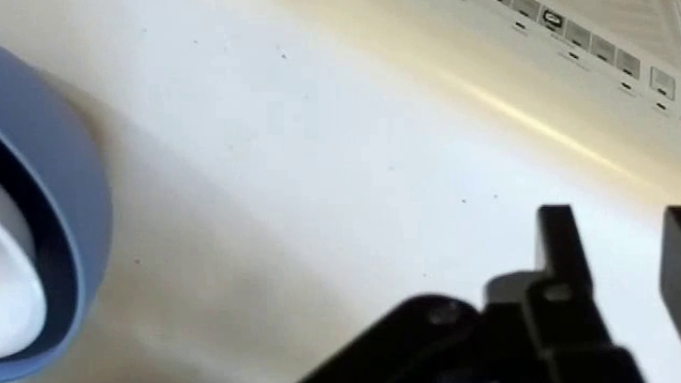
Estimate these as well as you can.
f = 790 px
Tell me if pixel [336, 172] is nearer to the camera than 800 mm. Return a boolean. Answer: True
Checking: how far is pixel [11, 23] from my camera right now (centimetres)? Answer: I'd estimate 34.7 cm.
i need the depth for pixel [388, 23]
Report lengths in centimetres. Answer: It's roughly 32.2 cm from the lens.
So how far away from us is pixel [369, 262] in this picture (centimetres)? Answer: That's 37.6 cm.
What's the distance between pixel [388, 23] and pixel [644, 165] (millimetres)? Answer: That's roughly 126 mm.
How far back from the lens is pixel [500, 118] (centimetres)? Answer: The depth is 32.2 cm.
